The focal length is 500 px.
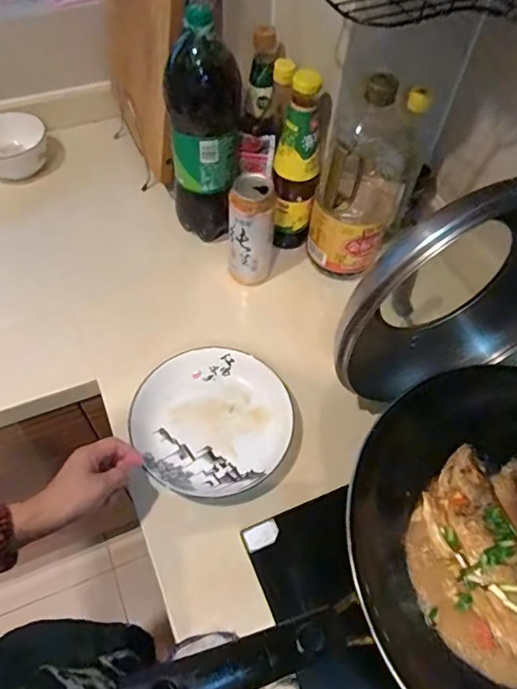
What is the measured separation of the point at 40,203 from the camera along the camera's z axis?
88.1cm

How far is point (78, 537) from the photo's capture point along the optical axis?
50.34 inches

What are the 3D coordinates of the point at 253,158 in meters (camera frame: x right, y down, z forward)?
(-0.008, -0.278, 0.752)

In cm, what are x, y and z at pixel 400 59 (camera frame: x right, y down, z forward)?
(17.3, -34.7, 61.9)

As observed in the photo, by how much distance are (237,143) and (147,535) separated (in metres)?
0.545

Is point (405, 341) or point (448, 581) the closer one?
point (448, 581)

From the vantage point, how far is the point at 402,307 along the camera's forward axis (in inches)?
26.54

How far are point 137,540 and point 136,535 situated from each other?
0.056 feet

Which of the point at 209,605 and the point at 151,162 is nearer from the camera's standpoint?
the point at 209,605

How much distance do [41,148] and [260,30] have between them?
0.424 metres

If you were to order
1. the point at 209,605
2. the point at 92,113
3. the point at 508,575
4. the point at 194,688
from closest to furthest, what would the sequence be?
the point at 194,688 → the point at 508,575 → the point at 209,605 → the point at 92,113

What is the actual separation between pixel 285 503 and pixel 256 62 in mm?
625

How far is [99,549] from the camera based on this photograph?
51.20 inches

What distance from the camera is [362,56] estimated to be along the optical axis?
1.977 ft

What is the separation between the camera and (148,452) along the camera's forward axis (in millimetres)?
616

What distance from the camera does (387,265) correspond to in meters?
0.463

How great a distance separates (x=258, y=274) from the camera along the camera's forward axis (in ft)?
2.518

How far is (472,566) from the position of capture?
1.572ft

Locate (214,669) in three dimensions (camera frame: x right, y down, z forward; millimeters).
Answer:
(-30, 219, 335)

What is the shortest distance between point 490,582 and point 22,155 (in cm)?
91.0

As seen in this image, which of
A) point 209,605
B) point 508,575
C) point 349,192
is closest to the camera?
point 508,575

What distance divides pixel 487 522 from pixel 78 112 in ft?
3.174

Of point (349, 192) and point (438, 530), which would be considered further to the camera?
point (349, 192)
